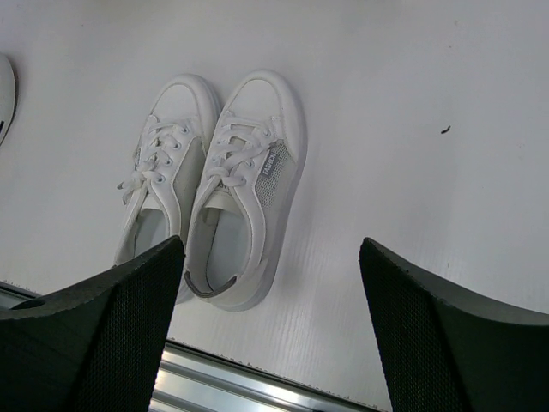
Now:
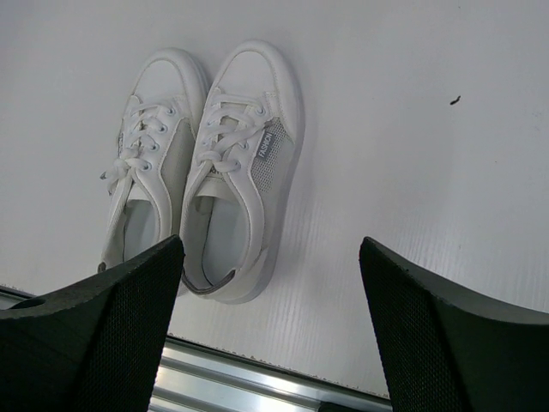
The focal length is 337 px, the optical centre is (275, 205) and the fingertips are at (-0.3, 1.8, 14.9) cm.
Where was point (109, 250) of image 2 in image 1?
[121, 254]
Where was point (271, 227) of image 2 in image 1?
[272, 240]
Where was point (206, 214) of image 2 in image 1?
[212, 225]
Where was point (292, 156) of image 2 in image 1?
[293, 175]
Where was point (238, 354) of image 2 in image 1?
[235, 361]
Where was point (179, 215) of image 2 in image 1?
[187, 224]
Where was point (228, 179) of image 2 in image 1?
[234, 193]
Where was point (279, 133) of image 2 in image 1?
[282, 153]
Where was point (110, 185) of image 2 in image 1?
[125, 195]
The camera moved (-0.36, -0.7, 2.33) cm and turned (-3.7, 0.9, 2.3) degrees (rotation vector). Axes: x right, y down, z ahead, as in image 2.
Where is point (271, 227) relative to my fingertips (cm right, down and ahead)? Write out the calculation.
In image 1: (272, 240)
Lens distortion: small
Corrected for the turn = (272, 240) rotated by (3.7, -0.9, -2.3) degrees = (268, 218)
Parallax in y = 218 - 227 = -9 px, too small to triangulate
Depth by eye ≈ 27.8 cm
Right of the camera = (x - centre x) × depth / focal length = (271 - 275) × 27.8 / 337 = -0.3 cm
Down from the camera = (y - centre y) × depth / focal length = (227 - 205) × 27.8 / 337 = 1.8 cm
Offset = (right, down, depth) - fingertips = (-0.3, 1.8, 27.8) - (-0.3, 1.8, 14.9) = (0.0, 0.0, 12.9) cm
Would the fingertips close on that exact spot? no
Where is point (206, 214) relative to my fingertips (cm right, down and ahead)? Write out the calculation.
In image 1: (212, 225)
Lens distortion: small
Corrected for the turn = (212, 225) rotated by (3.7, -0.9, -2.3) degrees = (207, 206)
Parallax in y = 206 - 214 = -8 px, too small to triangulate
Depth by eye ≈ 29.7 cm
Right of the camera = (x - centre x) × depth / focal length = (206 - 275) × 29.7 / 337 = -6.1 cm
Down from the camera = (y - centre y) × depth / focal length = (214 - 205) × 29.7 / 337 = 0.8 cm
Offset = (right, down, depth) - fingertips = (-6.1, 0.8, 29.7) - (-0.3, 1.8, 14.9) = (-5.8, -1.0, 14.8) cm
Would the fingertips close on that exact spot? no
